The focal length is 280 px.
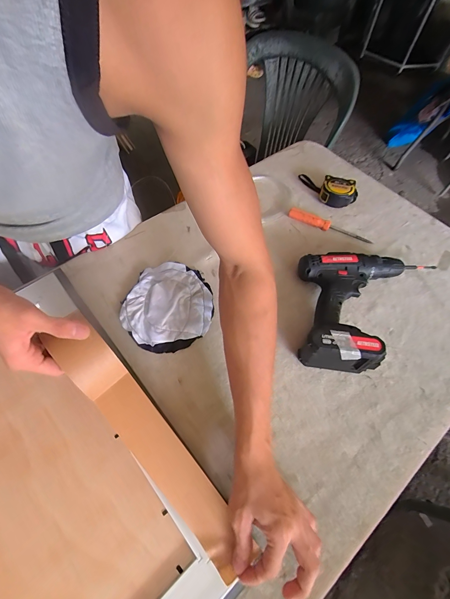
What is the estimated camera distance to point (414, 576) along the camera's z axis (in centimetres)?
90.8

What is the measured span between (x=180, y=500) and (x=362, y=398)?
0.949 feet

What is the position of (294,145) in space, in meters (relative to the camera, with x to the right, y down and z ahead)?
(0.181, -0.401, 0.734)

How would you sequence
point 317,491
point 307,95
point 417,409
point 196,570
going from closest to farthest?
1. point 196,570
2. point 317,491
3. point 417,409
4. point 307,95

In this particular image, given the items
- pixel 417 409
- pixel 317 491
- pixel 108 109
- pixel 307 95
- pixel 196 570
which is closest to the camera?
pixel 108 109

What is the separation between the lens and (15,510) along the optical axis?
0.333 metres

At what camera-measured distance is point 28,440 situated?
1.205 ft

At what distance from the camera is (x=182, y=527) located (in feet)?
1.053

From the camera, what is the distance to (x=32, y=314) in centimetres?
27.8

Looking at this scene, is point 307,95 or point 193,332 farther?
point 307,95

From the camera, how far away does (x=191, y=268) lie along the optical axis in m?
0.523

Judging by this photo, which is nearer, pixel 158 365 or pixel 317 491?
pixel 317 491

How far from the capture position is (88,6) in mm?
133

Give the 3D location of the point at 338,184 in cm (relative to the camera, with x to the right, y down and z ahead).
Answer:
(24.4, -24.8, 60.8)

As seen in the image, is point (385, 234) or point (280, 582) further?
point (385, 234)

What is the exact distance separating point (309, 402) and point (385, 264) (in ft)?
0.907

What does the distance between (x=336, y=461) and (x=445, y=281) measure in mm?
397

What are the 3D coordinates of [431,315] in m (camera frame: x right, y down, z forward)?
(0.363, 0.028, 0.495)

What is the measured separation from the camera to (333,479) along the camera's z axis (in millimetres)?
373

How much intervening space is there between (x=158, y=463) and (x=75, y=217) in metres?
0.379

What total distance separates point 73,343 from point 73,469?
17.5 centimetres

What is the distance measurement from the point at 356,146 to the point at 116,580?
2.507 metres

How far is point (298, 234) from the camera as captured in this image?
581 mm
